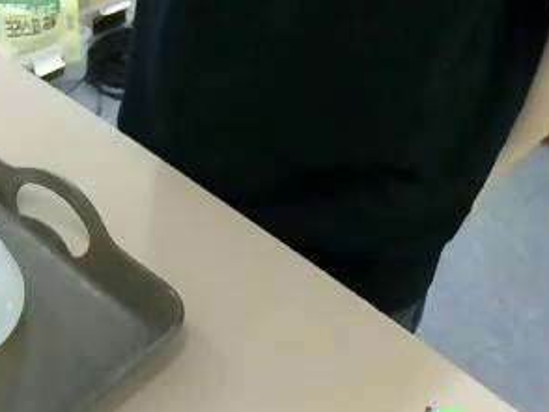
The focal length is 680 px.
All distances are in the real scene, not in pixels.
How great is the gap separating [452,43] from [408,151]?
0.087 meters

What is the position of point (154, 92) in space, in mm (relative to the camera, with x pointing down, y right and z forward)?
(-92, -95, 532)

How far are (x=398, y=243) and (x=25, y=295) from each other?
279mm

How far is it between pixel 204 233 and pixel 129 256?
0.247 feet

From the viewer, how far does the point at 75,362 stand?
39.5 centimetres

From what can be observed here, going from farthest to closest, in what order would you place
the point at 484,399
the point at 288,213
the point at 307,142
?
the point at 288,213
the point at 307,142
the point at 484,399

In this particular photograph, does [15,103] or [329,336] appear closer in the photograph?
[329,336]

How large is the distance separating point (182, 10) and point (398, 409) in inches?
11.97

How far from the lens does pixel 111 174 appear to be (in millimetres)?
524

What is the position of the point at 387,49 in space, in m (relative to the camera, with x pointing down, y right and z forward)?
(-0.098, 0.071, 0.413)

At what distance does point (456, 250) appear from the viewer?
5.444 ft

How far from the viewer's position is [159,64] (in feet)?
1.660

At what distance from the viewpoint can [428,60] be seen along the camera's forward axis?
1.354 ft

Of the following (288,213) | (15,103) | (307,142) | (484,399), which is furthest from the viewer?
(15,103)

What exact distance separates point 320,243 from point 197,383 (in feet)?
0.576

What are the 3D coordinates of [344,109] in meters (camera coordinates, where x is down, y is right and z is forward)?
(-0.065, 0.047, 0.449)

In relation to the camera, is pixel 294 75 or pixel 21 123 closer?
pixel 294 75

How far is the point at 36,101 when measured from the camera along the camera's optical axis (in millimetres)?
590

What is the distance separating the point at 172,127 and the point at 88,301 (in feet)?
0.555

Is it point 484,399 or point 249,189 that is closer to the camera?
point 484,399

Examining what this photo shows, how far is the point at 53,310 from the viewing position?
16.57 inches

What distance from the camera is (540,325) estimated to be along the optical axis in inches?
59.87

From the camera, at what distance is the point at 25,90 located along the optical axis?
60.0cm
